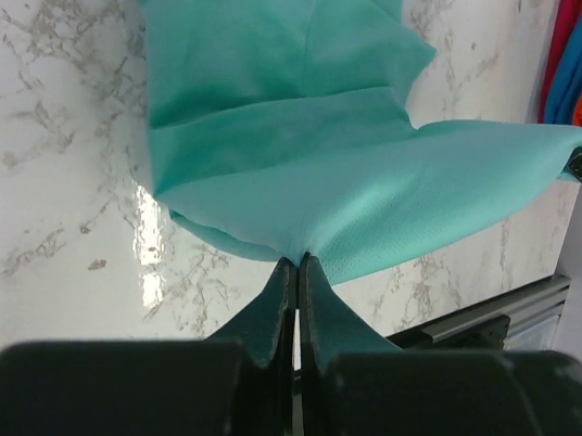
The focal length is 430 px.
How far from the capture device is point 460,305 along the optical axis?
54.2 centimetres

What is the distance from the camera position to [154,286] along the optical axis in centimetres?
29.6

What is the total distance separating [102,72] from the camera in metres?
0.237

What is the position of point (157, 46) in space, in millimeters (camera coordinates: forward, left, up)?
(244, 76, 99)

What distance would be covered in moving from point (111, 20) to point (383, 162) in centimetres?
16.7

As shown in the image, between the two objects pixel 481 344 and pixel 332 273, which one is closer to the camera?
pixel 332 273

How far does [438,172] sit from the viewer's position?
18.7 cm

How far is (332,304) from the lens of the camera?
98 mm

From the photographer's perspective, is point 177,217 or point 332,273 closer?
point 332,273

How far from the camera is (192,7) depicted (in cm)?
24.6

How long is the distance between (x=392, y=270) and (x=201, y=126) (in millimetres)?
260

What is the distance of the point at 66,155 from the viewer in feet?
0.789

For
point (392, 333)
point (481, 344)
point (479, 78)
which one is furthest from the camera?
point (481, 344)

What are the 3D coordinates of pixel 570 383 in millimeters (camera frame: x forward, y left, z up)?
(32, -21, -13)

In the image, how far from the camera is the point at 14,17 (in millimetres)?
209

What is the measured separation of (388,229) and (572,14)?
454mm

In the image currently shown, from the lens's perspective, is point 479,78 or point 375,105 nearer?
point 375,105

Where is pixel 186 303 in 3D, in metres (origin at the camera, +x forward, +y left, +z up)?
(0.314, 0.077, -0.062)

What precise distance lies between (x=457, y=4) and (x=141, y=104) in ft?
0.963

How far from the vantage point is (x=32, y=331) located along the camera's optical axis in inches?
10.24

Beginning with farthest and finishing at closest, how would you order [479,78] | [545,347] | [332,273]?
[545,347], [479,78], [332,273]

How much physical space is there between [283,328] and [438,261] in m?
0.432

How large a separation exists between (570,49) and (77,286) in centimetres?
52.7
